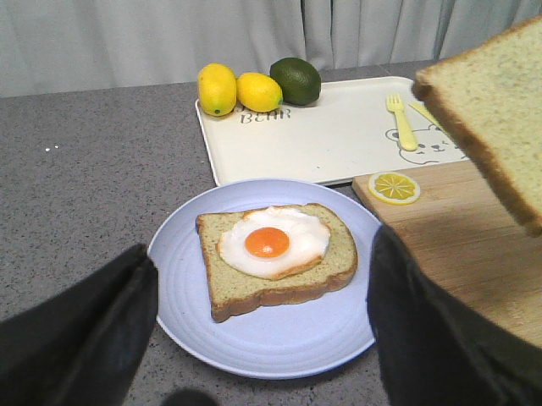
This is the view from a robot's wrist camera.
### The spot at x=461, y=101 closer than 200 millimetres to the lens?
no

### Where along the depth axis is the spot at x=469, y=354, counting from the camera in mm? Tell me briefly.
Maybe 71 millimetres.

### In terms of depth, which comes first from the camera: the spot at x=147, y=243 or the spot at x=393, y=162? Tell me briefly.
The nearer one is the spot at x=147, y=243.

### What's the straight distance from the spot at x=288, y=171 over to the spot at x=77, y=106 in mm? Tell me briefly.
roughly 365 millimetres

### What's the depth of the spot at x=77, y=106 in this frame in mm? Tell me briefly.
Maybe 651 millimetres.

